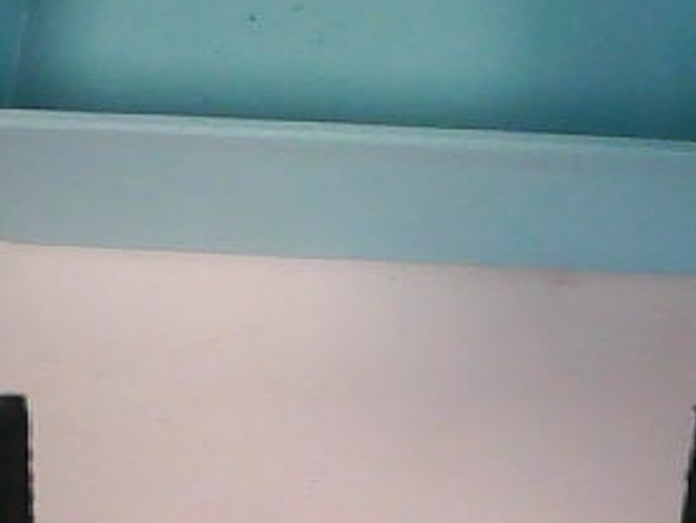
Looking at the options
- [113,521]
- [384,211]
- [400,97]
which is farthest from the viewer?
[400,97]

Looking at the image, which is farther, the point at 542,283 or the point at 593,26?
the point at 593,26

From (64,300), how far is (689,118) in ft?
0.64

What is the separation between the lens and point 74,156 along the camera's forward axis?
0.28 m

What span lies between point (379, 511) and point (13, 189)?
128mm

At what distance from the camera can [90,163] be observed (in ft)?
0.95

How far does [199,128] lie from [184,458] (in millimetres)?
113

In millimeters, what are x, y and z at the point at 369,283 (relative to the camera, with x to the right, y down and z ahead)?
(6, 6, 361)

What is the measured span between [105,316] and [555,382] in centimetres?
12.8

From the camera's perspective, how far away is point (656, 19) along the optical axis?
1.275 feet

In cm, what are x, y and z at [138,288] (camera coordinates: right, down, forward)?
(-6.0, 0.8, 36.0)

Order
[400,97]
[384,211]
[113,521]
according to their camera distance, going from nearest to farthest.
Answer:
[384,211]
[113,521]
[400,97]

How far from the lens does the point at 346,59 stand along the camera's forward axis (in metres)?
0.38

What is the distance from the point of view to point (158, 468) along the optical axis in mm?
345

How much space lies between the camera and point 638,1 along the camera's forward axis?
1.281 ft

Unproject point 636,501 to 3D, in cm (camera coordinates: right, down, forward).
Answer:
(7.8, 6.4, 34.1)

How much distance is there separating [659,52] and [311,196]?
14.0 cm

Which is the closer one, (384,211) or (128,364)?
(384,211)

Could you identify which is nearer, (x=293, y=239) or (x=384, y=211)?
(x=384, y=211)

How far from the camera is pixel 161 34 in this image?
1.255 feet

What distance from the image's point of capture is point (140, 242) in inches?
14.00

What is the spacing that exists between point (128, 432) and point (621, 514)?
0.444 feet

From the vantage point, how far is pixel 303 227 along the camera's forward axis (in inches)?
13.17
